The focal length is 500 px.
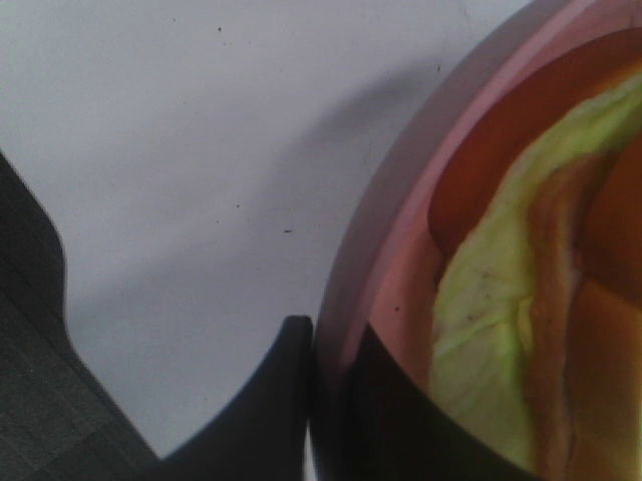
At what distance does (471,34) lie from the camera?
0.911ft

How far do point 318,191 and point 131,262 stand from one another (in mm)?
96

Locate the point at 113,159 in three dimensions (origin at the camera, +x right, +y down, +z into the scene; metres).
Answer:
(-0.087, -0.026, 0.213)

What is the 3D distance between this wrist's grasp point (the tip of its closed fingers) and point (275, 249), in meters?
0.140

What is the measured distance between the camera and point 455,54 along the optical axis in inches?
10.88

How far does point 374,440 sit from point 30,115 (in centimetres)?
18.9

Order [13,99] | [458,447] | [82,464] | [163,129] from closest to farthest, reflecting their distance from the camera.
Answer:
[458,447], [13,99], [163,129], [82,464]

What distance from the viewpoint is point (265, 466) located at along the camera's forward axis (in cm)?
6.2

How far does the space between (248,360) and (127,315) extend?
0.068 meters

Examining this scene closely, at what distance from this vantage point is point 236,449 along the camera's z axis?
6.6 centimetres

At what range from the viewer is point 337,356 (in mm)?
97

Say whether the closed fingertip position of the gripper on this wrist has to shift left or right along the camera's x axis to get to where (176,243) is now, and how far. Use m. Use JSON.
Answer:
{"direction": "left", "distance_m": 0.067}

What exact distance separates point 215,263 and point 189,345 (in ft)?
0.143

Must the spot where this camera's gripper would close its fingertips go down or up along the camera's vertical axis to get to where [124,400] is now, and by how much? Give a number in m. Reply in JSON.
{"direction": "down", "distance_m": 0.055}

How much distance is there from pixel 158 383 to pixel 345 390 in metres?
0.185

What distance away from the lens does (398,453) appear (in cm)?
6.5

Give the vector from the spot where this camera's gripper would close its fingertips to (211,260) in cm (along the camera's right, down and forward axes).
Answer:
(-5.3, -1.2, 12.3)

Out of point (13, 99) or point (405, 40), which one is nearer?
point (13, 99)

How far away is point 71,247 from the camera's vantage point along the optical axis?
216 millimetres

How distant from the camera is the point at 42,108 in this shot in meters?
0.198

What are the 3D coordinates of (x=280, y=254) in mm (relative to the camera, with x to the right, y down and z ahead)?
(-21, 17, 259)

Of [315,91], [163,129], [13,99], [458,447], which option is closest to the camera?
[458,447]

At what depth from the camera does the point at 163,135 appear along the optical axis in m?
0.219

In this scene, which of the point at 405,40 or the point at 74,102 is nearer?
the point at 74,102

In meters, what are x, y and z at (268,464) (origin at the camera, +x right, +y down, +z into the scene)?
(-0.006, 0.030, 0.062)

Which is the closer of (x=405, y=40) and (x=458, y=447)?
(x=458, y=447)

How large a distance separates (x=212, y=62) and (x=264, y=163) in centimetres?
5.1
